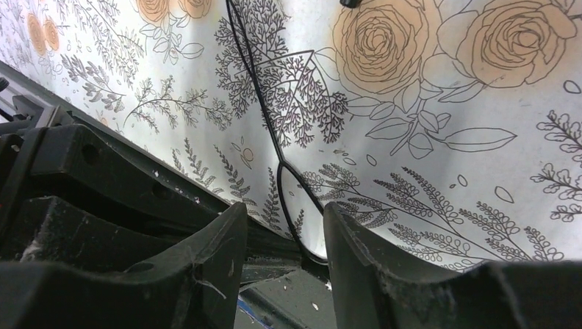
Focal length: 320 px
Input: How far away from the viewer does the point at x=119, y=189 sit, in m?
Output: 0.118
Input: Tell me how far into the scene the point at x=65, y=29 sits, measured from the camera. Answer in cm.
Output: 27.2
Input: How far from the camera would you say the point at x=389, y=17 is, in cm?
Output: 11.3
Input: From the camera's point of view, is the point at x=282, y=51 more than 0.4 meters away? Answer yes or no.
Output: no
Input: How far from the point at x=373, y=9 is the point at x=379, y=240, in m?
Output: 0.082
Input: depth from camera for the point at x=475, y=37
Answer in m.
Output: 0.100
